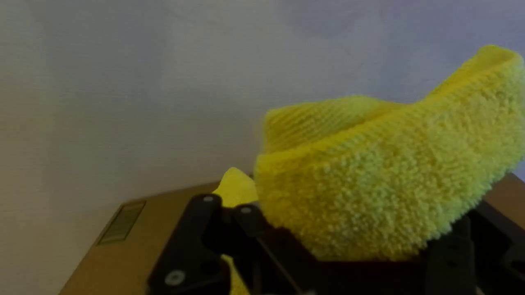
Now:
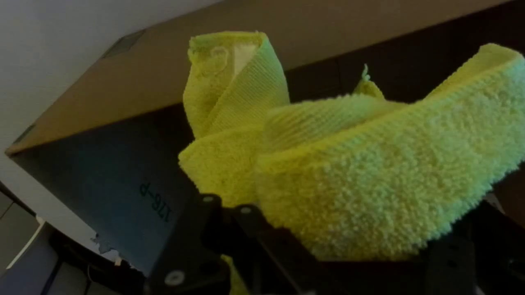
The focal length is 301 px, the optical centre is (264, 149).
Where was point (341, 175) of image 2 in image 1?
moved
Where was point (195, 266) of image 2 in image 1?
on the gripper
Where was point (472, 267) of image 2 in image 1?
on the gripper
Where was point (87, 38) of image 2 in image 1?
[87, 199]
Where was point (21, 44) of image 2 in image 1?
[21, 201]
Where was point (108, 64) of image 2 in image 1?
[99, 264]
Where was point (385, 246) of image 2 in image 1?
on the gripper
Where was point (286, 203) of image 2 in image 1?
moved
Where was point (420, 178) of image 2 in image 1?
moved
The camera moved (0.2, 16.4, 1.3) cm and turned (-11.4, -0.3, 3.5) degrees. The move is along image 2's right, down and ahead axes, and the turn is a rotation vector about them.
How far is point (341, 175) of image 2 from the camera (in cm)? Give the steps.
In image 1: it moved, so can't triangulate
Depth by eye ≈ 9.0 cm
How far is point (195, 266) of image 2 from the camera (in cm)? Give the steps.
In image 1: it moves with the camera, so can't triangulate
Depth by eye ≈ 9.0 cm
